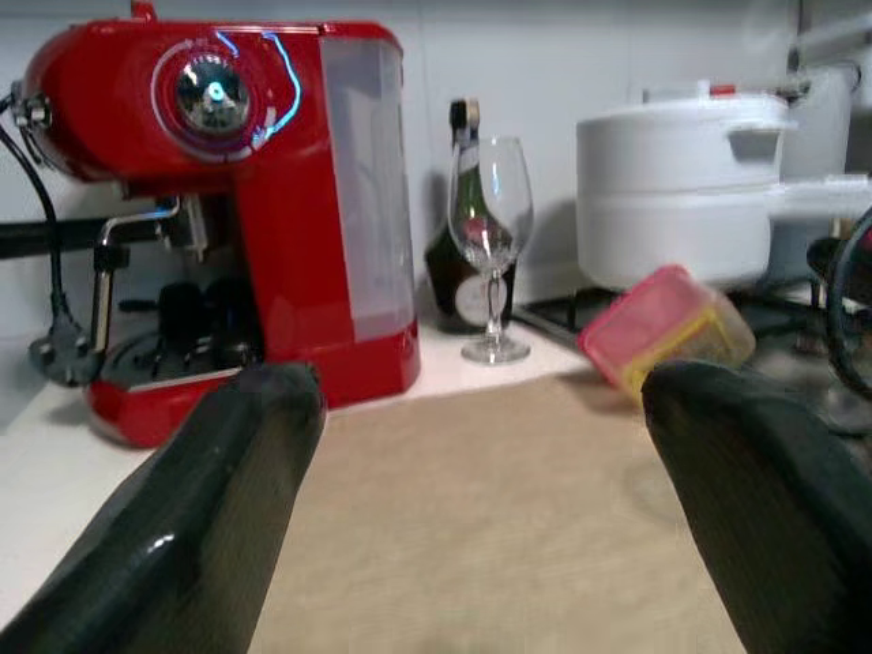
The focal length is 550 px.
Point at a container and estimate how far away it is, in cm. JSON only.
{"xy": [664, 323], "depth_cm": 35.5}
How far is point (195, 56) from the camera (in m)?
0.331
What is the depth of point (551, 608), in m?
0.214
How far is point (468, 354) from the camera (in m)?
0.515
